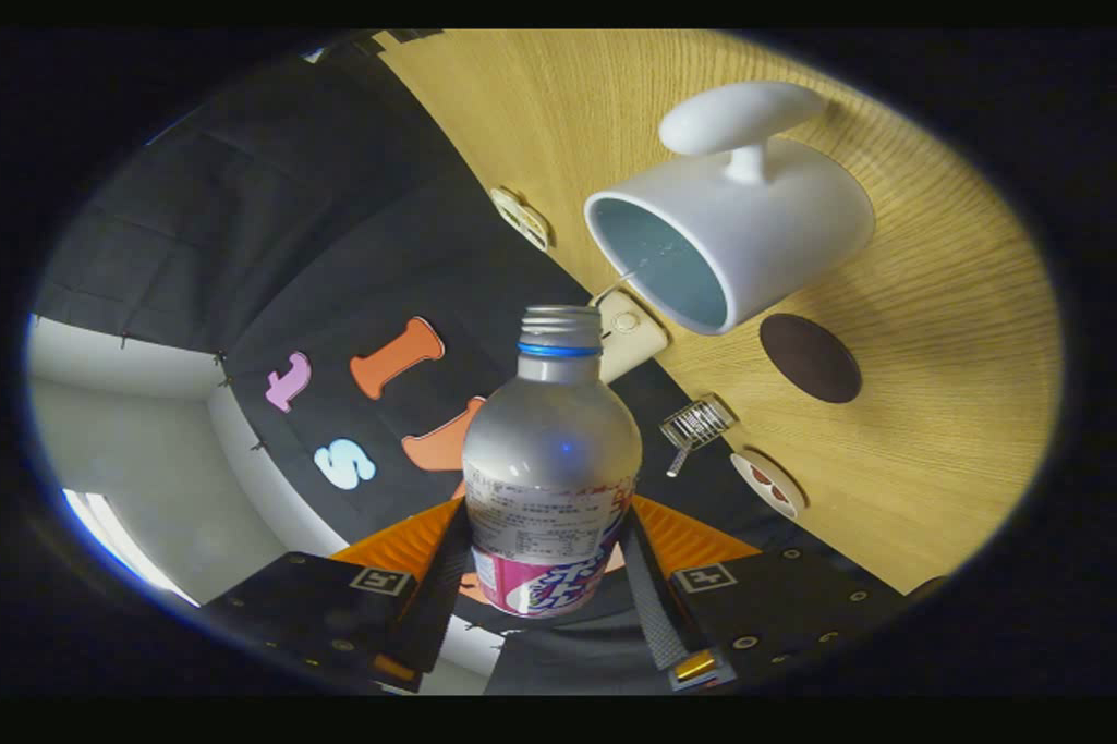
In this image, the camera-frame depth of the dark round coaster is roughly 0.196 m.
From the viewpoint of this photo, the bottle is 0.099 m away.
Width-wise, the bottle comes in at 0.057 m.
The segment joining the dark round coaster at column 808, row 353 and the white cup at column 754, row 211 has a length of 0.179 m.
